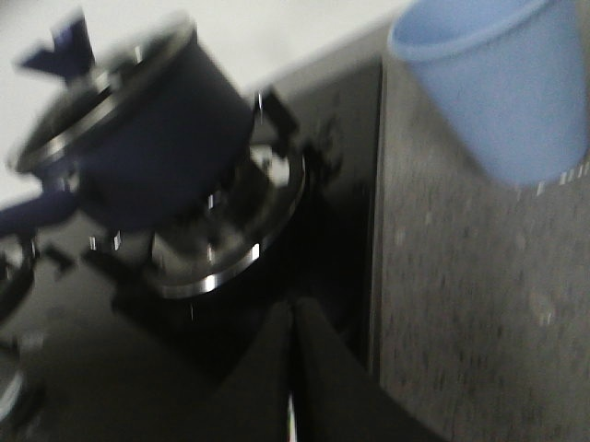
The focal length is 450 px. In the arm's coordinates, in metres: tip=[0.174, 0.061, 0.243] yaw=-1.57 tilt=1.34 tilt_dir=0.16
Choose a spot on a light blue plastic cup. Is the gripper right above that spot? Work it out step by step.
Light blue plastic cup: at (498, 84)
Spot straight below the gripper: below the picture
Error right in the picture ≈ 0.085 m
Error up in the picture ≈ 0.118 m
Picture right, in the arm's axes = (cos(yaw), sin(yaw)) = (cos(-1.57), sin(-1.57)) = (0.001, -1.000)
Picture up, in the arm's axes = (-sin(yaw), cos(yaw)) = (1.000, 0.001)
Move = error right · picture right + error up · picture up = 0.085 · (0.001, -1.000) + 0.118 · (1.000, 0.001) = (0.118, -0.085) m
New position = tip + move = (0.174, 0.061) + (0.118, -0.085) = (0.292, -0.024) m
Length of the move = √(0.118² + (-0.085)²) = 0.145 m
Lined up (within 0.02 m)? 0.145 ≥ 0.02, so no
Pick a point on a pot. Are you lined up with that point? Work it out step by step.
Pot: at (139, 146)
Spot straight below the gripper: below the picture
Error right in the picture ≈ -0.097 m
Error up in the picture ≈ 0.170 m
Picture right, in the arm's axes = (cos(yaw), sin(yaw)) = (cos(-1.57), sin(-1.57)) = (0.001, -1.000)
Picture up, in the arm's axes = (-sin(yaw), cos(yaw)) = (1.000, 0.001)
Move = error right · picture right + error up · picture up = -0.097 · (0.001, -1.000) + 0.170 · (1.000, 0.001) = (0.170, 0.097) m
New position = tip + move = (0.174, 0.061) + (0.170, 0.097) = (0.344, 0.158) m
Length of the move = √(0.170² + 0.097²) = 0.196 m
Lined up (within 0.02 m)? 0.196 ≥ 0.02, so no
